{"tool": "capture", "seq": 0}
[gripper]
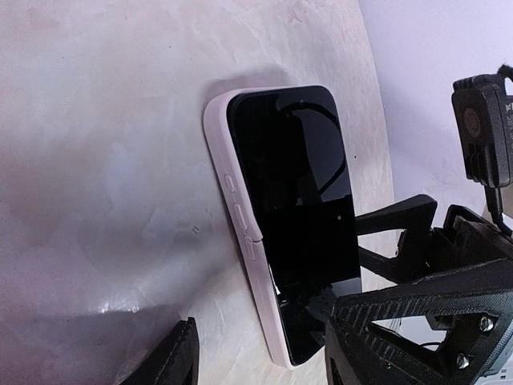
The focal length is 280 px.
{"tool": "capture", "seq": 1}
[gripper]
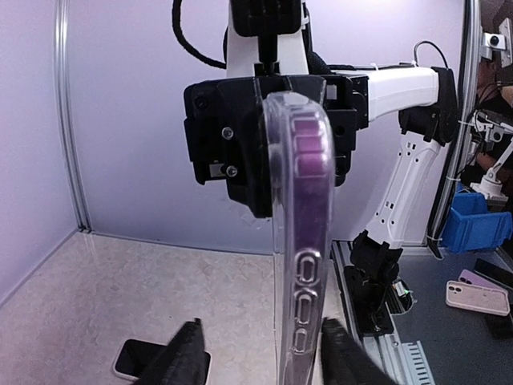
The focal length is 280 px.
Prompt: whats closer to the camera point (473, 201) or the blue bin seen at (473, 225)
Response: the blue bin seen at (473, 225)

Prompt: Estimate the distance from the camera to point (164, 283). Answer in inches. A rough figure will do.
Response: 22 inches

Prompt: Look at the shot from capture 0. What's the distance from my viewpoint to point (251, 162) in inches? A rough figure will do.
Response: 4 inches

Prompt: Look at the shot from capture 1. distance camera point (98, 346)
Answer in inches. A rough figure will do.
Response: 15 inches

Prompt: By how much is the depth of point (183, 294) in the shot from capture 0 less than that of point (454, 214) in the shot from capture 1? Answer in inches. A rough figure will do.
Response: 20 inches

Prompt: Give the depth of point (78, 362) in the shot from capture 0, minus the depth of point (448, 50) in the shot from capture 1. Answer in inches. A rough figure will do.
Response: -17 inches

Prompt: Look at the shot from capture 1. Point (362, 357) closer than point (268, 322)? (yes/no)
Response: yes

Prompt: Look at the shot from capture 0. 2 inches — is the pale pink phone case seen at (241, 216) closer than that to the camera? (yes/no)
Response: no

